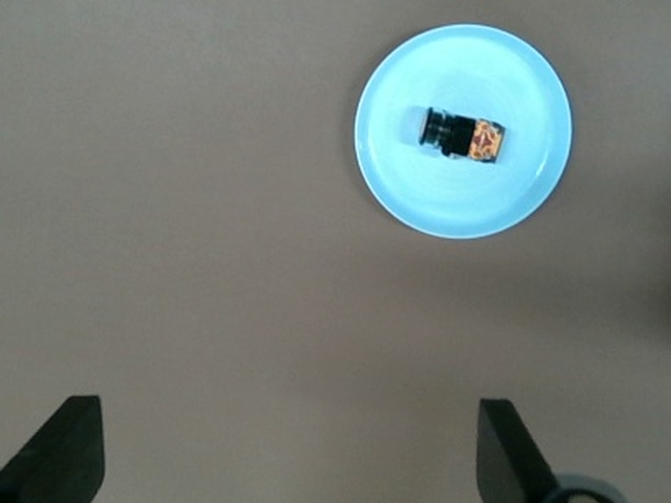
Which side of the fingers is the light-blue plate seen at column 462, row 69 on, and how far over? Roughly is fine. Right 124mm
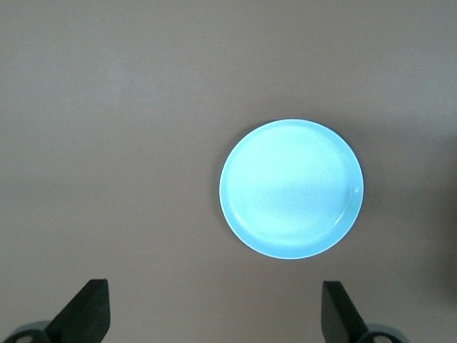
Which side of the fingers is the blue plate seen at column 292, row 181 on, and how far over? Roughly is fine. Right 82mm
